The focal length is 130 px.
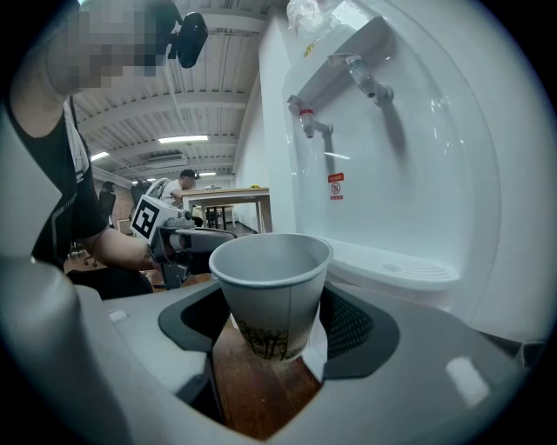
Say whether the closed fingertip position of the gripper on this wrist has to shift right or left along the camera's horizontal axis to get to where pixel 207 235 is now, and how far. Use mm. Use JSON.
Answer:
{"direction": "left", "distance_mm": 95}

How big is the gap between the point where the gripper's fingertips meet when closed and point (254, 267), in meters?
0.017

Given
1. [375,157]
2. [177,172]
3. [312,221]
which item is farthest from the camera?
[177,172]

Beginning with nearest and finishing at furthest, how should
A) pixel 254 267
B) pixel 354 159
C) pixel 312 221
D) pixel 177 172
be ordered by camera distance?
pixel 254 267 → pixel 354 159 → pixel 312 221 → pixel 177 172

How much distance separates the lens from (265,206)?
2.040 metres

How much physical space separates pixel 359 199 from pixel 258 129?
7.447ft

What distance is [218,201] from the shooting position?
1.498 metres

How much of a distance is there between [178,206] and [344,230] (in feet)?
5.781

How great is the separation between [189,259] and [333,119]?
0.360 metres

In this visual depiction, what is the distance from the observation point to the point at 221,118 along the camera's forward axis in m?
2.714

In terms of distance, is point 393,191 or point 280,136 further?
point 280,136

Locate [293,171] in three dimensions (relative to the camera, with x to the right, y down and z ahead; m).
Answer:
(0.037, -0.101, 0.278)

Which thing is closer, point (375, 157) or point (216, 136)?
point (375, 157)

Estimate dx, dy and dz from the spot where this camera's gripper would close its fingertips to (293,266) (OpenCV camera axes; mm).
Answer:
(22, -10, 5)

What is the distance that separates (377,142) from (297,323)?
0.698 ft

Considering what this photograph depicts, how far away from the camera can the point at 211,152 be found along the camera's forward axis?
4070mm

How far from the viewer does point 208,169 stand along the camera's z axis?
4.459 meters

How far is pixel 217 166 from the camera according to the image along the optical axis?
4.505 metres

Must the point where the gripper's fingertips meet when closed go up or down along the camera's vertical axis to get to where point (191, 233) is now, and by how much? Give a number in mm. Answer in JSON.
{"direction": "up", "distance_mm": 29}

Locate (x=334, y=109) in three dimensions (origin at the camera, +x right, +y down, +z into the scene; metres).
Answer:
(0.098, -0.186, 0.176)

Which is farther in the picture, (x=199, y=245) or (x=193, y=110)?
(x=193, y=110)

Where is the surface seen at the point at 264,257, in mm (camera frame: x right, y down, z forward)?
(-12, 36, 115)

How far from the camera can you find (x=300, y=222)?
277 millimetres

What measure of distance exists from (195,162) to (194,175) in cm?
374.3

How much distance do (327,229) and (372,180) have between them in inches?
4.74

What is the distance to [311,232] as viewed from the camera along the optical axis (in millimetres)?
269

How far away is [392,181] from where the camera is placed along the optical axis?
124 millimetres
